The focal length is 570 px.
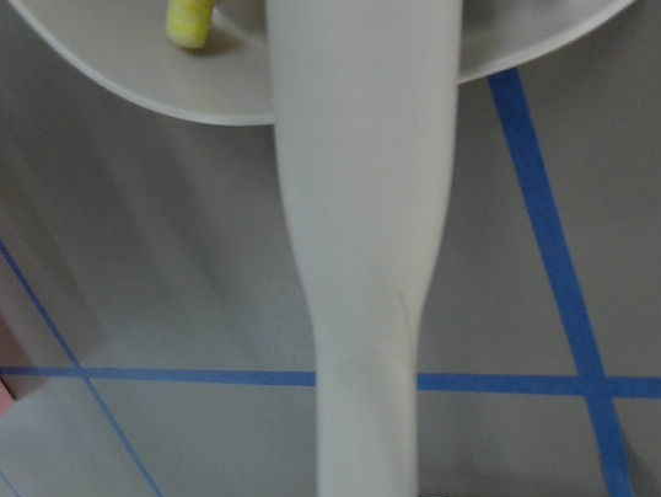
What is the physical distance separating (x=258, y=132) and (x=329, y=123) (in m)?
0.146

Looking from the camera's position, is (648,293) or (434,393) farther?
(434,393)

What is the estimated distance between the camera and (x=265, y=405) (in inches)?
13.90

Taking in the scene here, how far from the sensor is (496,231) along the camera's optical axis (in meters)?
0.215

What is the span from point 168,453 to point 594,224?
1.263ft

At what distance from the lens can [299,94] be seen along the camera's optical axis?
0.111 meters

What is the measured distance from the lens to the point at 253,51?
0.695 feet

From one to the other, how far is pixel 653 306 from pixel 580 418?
6.4 centimetres

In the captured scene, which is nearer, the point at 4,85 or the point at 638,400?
the point at 638,400

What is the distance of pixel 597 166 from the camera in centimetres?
18.6

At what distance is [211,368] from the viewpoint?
363 millimetres

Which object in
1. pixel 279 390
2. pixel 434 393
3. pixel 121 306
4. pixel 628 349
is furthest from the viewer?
pixel 121 306

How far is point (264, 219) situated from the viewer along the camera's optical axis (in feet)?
0.895

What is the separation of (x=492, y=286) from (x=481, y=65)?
98 mm

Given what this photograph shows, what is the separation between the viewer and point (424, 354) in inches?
10.45

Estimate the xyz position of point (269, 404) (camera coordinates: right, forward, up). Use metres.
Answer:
(-0.038, 0.350, -0.096)

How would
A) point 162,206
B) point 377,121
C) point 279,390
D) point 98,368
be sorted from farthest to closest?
1. point 98,368
2. point 279,390
3. point 162,206
4. point 377,121

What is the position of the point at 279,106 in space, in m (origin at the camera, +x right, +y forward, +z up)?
(-0.011, 0.116, 0.029)

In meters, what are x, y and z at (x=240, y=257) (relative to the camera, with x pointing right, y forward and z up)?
(-0.047, 0.295, -0.005)

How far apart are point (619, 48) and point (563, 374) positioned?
128 millimetres

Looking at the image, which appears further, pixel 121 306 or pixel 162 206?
pixel 121 306

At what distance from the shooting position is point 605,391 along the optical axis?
227 millimetres

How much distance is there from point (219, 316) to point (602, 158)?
0.730 feet
